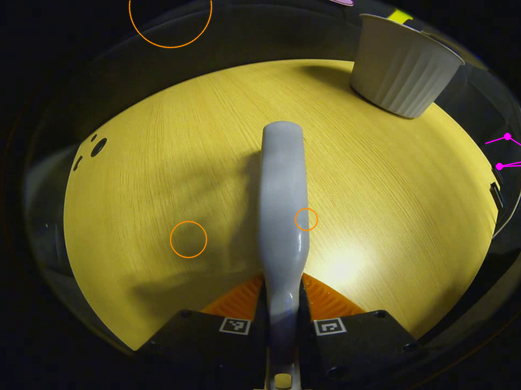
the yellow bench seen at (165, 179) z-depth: 19cm
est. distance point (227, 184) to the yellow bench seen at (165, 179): 8cm
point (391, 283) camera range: 12cm
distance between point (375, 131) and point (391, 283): 23cm
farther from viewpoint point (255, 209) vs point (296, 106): point (296, 106)
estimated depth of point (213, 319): 7cm
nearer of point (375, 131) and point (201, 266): point (201, 266)
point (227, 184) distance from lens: 18cm
